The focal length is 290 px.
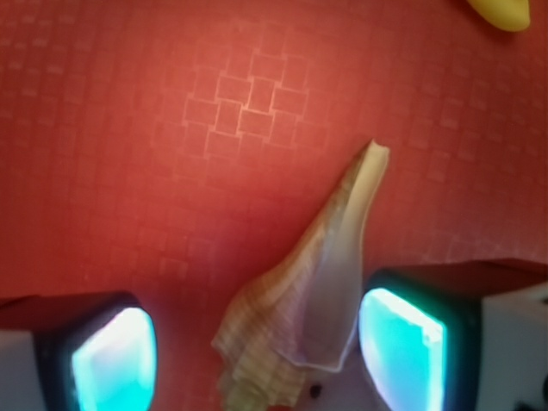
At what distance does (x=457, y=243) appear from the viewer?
0.331ft

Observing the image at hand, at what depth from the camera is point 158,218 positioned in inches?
3.85

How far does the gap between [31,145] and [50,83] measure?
2.4 centimetres

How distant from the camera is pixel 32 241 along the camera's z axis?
9.7 cm

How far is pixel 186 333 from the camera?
0.101 m

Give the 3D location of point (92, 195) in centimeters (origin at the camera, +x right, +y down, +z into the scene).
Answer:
(-6.4, -0.4, 9.6)

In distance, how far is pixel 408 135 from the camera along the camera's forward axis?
0.320ft

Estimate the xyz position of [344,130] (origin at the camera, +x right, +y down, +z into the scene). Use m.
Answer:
(0.024, -0.025, 0.097)

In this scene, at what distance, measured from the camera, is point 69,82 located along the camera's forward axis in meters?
0.093

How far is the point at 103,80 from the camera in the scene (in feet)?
0.307

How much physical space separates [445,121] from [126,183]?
11.3cm

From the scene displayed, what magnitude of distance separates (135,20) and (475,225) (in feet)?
0.458

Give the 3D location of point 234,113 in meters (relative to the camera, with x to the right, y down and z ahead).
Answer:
(-0.013, -0.031, 0.096)

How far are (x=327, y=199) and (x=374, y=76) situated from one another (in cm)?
4.5

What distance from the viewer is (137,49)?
93 mm

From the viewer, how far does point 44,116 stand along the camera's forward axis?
3.70 inches

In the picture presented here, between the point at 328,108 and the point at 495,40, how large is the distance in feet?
0.222
